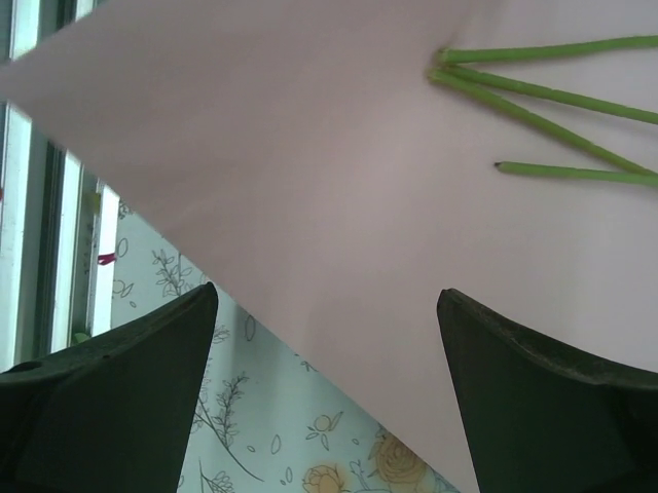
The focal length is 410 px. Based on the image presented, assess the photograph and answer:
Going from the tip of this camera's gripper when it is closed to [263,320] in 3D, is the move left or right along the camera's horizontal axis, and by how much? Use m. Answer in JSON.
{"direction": "left", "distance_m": 0.028}

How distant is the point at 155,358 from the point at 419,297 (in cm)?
12.6

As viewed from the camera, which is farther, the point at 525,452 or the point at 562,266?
the point at 562,266

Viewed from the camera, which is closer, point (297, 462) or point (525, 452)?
point (525, 452)

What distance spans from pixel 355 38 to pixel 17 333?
0.190m

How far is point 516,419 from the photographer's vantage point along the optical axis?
8.7cm

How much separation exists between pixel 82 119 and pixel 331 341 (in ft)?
0.461

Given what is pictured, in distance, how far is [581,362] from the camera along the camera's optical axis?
7.9 centimetres

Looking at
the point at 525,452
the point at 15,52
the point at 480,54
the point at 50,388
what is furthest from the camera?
the point at 480,54

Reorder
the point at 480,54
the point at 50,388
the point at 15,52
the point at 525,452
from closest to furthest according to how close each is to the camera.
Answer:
1. the point at 50,388
2. the point at 525,452
3. the point at 15,52
4. the point at 480,54

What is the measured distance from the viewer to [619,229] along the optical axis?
8.13 inches

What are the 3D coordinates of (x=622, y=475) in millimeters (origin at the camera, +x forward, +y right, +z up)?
(60, 44, -34)

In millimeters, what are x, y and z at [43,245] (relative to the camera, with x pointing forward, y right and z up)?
(167, -120, 0)

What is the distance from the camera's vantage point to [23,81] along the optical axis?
158mm

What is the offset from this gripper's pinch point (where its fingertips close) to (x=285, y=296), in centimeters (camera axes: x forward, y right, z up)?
(3.1, -1.9, -0.4)

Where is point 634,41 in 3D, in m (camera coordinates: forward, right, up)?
(0.200, 0.152, 0.102)

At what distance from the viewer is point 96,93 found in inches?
6.42

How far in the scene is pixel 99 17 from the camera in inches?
6.37

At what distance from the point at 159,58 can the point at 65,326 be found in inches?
4.77

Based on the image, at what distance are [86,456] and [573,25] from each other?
25.0 centimetres

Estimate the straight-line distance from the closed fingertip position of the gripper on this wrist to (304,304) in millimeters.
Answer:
35

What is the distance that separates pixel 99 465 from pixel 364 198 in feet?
0.453

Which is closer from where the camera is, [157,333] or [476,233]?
[157,333]

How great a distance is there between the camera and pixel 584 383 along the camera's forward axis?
6.4 cm

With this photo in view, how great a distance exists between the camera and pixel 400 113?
0.603 ft

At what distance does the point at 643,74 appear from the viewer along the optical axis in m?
0.203

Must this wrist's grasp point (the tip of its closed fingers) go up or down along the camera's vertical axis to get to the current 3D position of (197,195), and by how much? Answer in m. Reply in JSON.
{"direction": "up", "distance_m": 0.040}
